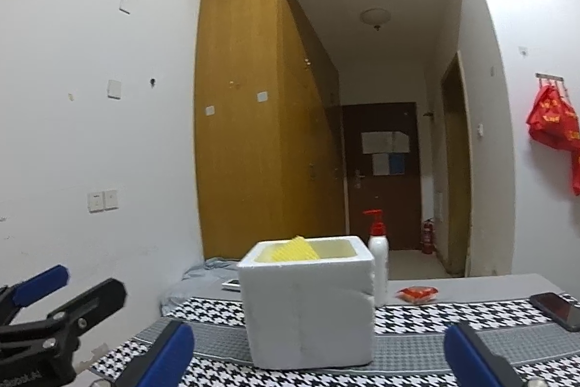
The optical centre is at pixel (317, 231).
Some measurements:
Using the camera axes x right, y up, z backward, what are the x, y, z coordinates of the phone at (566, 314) in mm?
[473, -150, -411]
